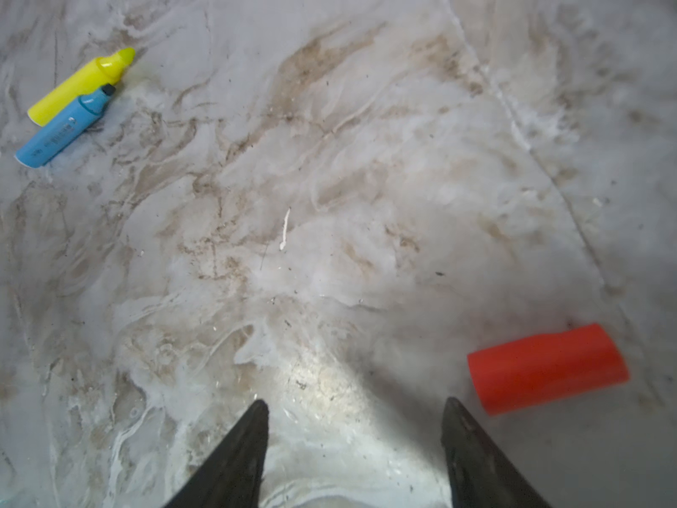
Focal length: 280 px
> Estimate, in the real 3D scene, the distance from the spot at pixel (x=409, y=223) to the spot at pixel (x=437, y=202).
1.3 cm
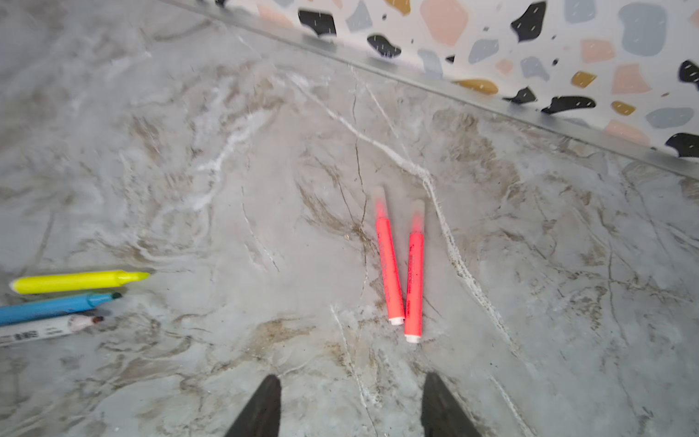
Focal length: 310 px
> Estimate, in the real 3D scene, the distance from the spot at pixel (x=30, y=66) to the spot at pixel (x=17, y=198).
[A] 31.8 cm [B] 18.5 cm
B
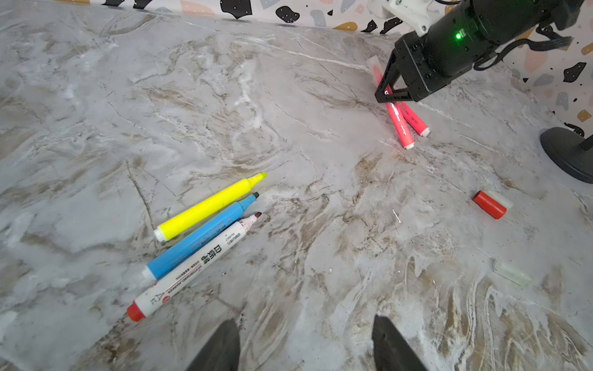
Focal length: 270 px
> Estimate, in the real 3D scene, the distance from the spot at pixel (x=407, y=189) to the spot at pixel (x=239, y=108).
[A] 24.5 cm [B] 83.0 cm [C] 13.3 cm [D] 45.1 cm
A
